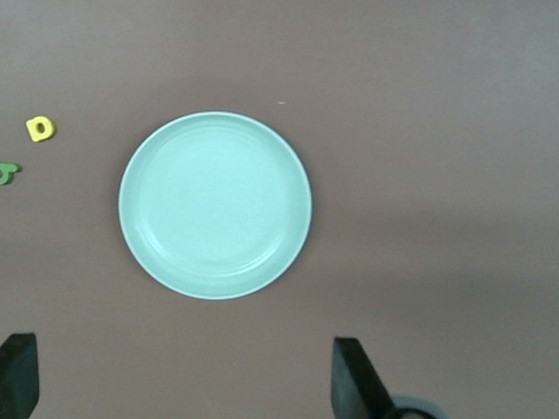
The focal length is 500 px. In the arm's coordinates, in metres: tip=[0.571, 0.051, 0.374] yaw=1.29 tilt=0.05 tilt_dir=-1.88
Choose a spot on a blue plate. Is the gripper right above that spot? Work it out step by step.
Blue plate: at (214, 199)
Going straight down, the gripper lands at: (225, 181)
Offset right in the image ≈ -0.012 m
Offset up in the image ≈ -0.019 m
Image right, in the arm's axes = (cos(yaw), sin(yaw)) = (cos(1.29), sin(1.29)) = (0.277, 0.961)
Image up, in the arm's axes = (-sin(yaw), cos(yaw)) = (-0.961, 0.277)
Move = offset right * image right + offset up * image up = -0.012 * (0.277, 0.961) + (-0.019) * (-0.961, 0.277) = (0.015, -0.017) m
Target = tip + move = (0.571, 0.051) + (0.015, -0.017) = (0.586, 0.034) m
Distance to move = sqrt(0.015^2 + (-0.017)^2) = 0.023 m
Lined up (within 0.02 m)? 0.023 >= 0.02, so no
